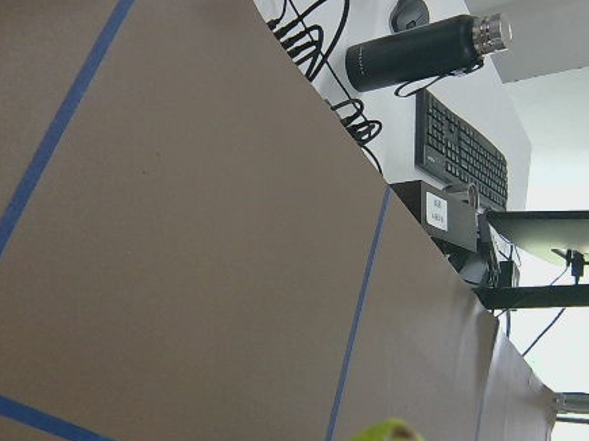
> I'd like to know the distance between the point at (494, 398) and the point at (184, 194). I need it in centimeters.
I'd say 73.8 cm.
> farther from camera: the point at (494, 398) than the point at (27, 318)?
Yes.
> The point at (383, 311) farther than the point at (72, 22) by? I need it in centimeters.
Roughly 31.9 cm.
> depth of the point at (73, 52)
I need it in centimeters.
43.0 cm or so.
